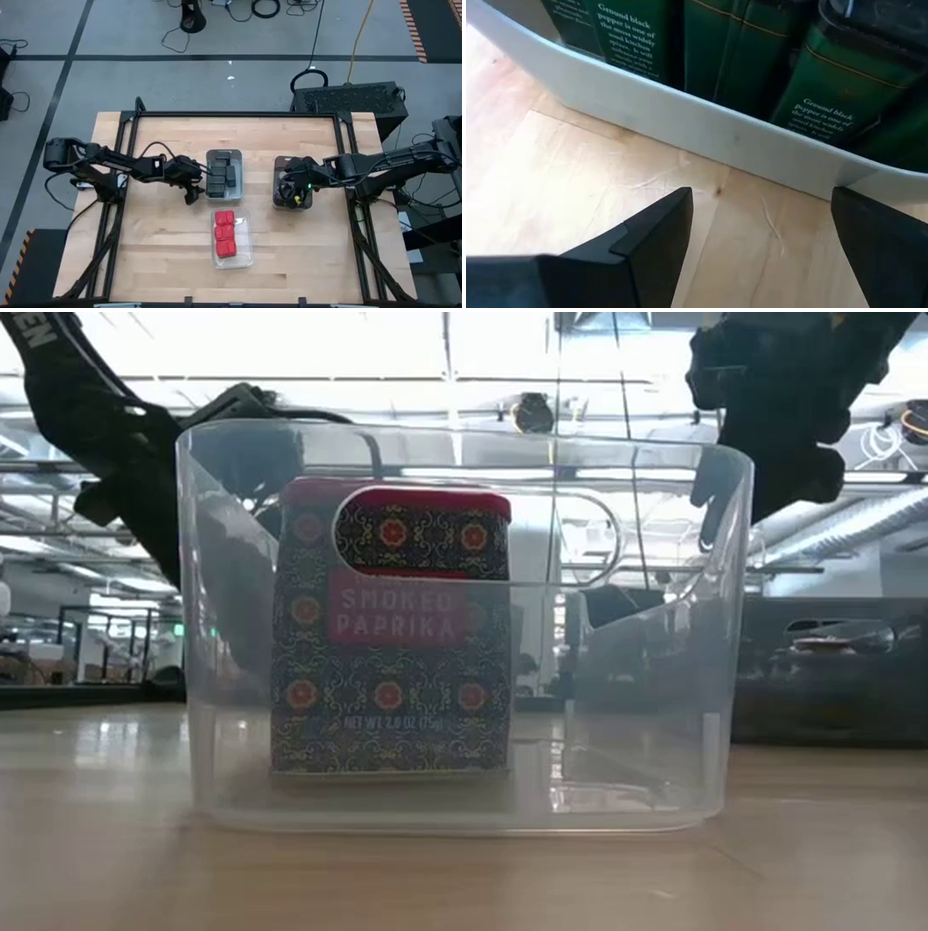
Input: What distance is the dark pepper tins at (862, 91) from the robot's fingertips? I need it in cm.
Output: 5.5cm
